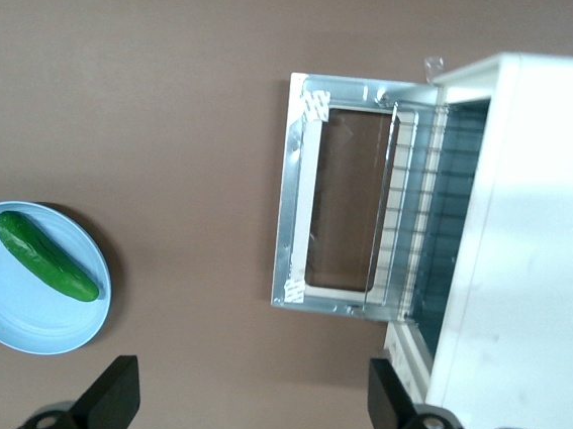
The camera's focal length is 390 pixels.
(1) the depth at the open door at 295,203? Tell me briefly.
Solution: Measured from the camera, the open door at 295,203 is 47.8 centimetres away.
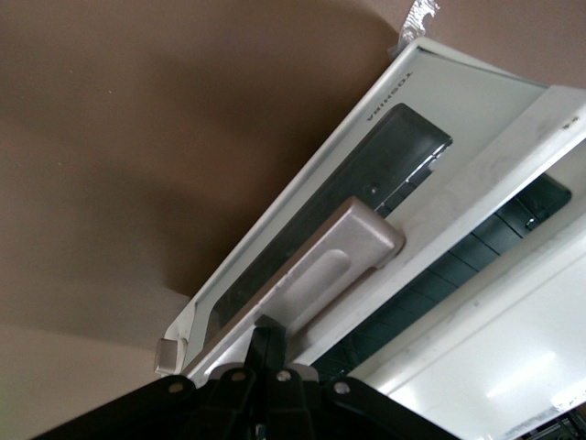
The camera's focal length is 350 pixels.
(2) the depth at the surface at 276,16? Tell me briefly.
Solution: Measured from the camera, the surface at 276,16 is 23.9 centimetres away.
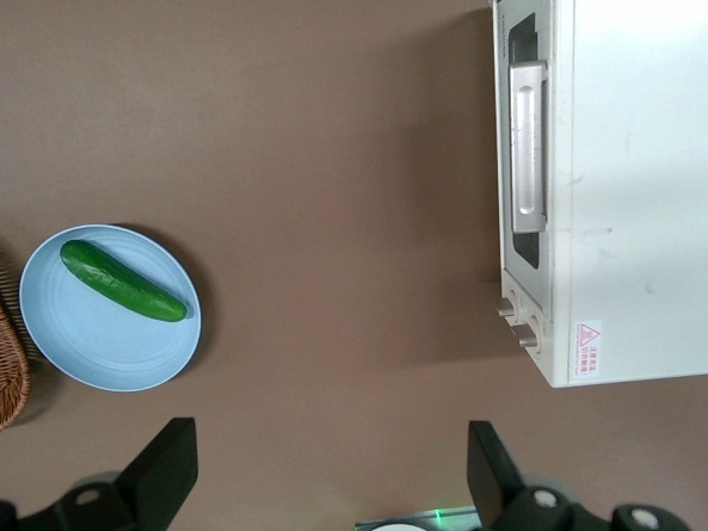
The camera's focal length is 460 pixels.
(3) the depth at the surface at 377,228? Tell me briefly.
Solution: Measured from the camera, the surface at 377,228 is 57.1 centimetres away.
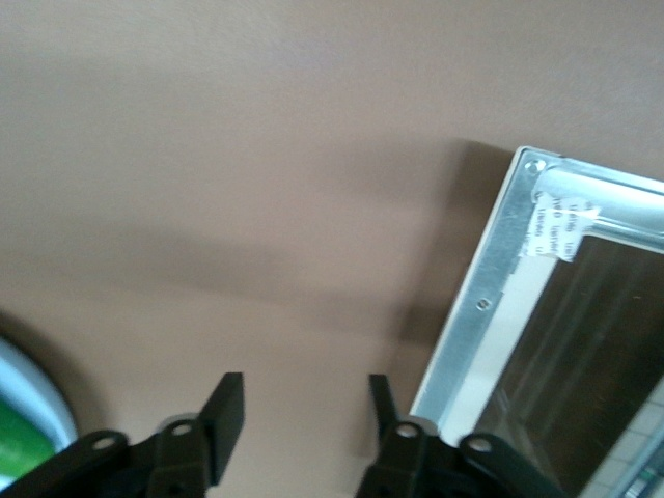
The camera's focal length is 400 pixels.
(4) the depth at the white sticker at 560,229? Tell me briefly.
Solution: Measured from the camera, the white sticker at 560,229 is 20.4 centimetres away.
